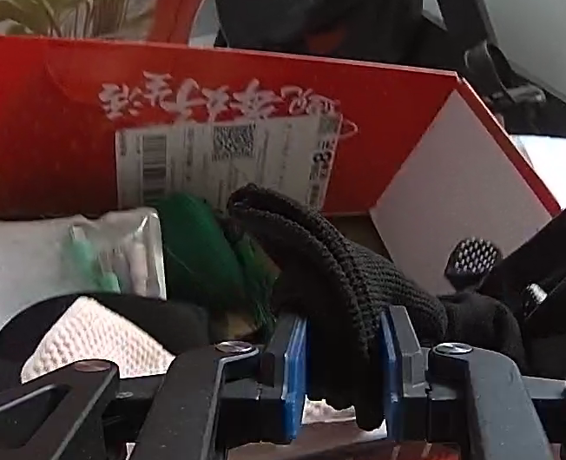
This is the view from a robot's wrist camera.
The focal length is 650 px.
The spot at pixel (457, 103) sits 38.9 centimetres from the camera.
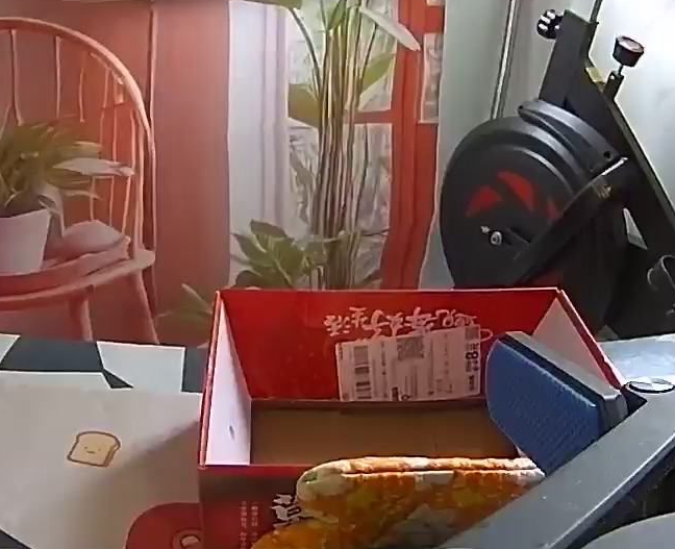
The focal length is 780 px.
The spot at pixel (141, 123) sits 99.9 centimetres from the camera.
